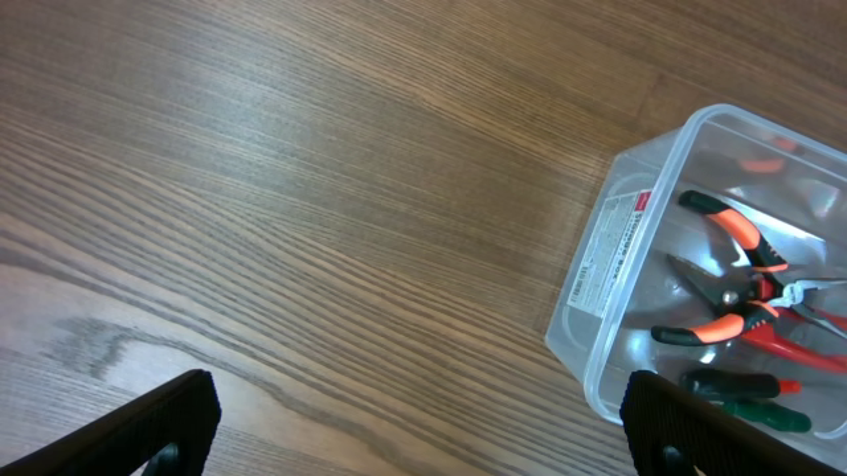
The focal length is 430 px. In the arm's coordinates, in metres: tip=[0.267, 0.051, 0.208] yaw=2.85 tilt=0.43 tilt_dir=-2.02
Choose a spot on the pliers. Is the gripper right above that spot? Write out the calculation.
Pliers: pixel (751, 302)
Going straight down, the gripper lands at: (400, 276)
Gap right in the image ≈ 0.264 m
Gap up in the image ≈ -0.018 m
Image right, in the arm's axes = (cos(yaw), sin(yaw)) = (cos(2.85), sin(2.85)) = (-0.958, 0.287)
Image up, in the arm's axes = (-sin(yaw), cos(yaw)) = (-0.287, -0.958)
Move = gap right × image right + gap up × image up = 0.264 × (-0.958, 0.287) + (-0.018) × (-0.287, -0.958) = (-0.248, 0.093) m
Target = tip + move = (0.267, 0.051) + (-0.248, 0.093) = (0.019, 0.144) m
Distance to move = √((-0.248)² + 0.093²) = 0.265 m
Lined up (within 0.02 m)? 0.265 ≥ 0.02, so no
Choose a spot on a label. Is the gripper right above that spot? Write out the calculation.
Label: pixel (622, 209)
Going straight down, the gripper lands at: (400, 276)
Gap right in the image ≈ 0.134 m
Gap up in the image ≈ 0.048 m
Image right, in the arm's axes = (cos(yaw), sin(yaw)) = (cos(2.85), sin(2.85)) = (-0.958, 0.287)
Image up, in the arm's axes = (-sin(yaw), cos(yaw)) = (-0.287, -0.958)
Move = gap right × image right + gap up × image up = 0.134 × (-0.958, 0.287) + 0.048 × (-0.287, -0.958) = (-0.142, -0.008) m
Target = tip + move = (0.267, 0.051) + (-0.142, -0.008) = (0.125, 0.043) m
Distance to move = √((-0.142)² + (-0.008)²) = 0.142 m
Lined up (within 0.02 m)? 0.142 ≥ 0.02, so no
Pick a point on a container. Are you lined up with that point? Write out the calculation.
Container: pixel (592, 344)
Going straight down, the gripper lands at: (400, 276)
Gap right in the image ≈ 0.107 m
Gap up in the image ≈ -0.029 m
Image right, in the arm's axes = (cos(yaw), sin(yaw)) = (cos(2.85), sin(2.85)) = (-0.958, 0.287)
Image up, in the arm's axes = (-sin(yaw), cos(yaw)) = (-0.287, -0.958)
Move = gap right × image right + gap up × image up = 0.107 × (-0.958, 0.287) + (-0.029) × (-0.287, -0.958) = (-0.094, 0.058) m
Target = tip + move = (0.267, 0.051) + (-0.094, 0.058) = (0.173, 0.109) m
Distance to move = √((-0.094)² + 0.058²) = 0.110 m
Lined up (within 0.02 m)? 0.110 ≥ 0.02, so no
